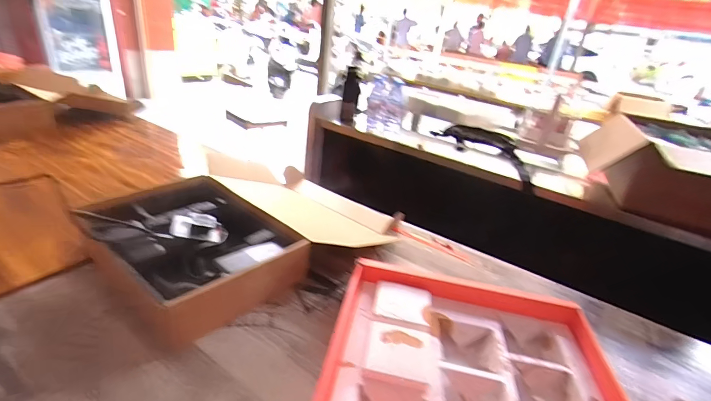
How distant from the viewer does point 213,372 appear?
49.2 cm

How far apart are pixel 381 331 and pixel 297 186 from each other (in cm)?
64.8

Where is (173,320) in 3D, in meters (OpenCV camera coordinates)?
(-0.248, 0.163, 0.496)

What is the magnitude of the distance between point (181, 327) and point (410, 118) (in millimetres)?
1979

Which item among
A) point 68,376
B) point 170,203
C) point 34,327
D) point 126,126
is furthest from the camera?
point 126,126

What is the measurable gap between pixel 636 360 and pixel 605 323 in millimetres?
81

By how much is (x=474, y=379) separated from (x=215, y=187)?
603 mm

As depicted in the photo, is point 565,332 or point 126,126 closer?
point 565,332

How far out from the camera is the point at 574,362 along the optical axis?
52.8 cm

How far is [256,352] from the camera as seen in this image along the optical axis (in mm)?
530

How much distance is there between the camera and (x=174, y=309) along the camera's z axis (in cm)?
49.3

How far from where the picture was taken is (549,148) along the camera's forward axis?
1369 millimetres

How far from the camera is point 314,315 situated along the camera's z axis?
0.608 meters

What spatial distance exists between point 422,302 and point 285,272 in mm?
233

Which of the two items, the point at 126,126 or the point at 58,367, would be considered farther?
the point at 126,126

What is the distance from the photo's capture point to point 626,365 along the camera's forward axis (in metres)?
0.588

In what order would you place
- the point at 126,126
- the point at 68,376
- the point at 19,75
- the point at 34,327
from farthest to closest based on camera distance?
the point at 19,75 → the point at 126,126 → the point at 34,327 → the point at 68,376

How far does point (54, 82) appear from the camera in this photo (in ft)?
5.042

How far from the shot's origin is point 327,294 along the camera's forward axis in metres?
0.660

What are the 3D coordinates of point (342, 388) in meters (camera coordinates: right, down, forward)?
(-0.016, 0.232, 0.450)

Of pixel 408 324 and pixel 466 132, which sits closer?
pixel 408 324

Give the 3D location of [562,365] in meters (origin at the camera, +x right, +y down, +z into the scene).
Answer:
(0.301, 0.240, 0.531)

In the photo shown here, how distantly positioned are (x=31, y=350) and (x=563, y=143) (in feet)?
4.887
